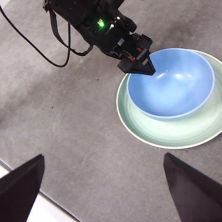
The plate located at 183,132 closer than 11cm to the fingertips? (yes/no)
no
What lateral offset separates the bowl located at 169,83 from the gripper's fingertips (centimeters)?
right: 12.5
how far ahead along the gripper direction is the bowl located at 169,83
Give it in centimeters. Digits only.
28.6
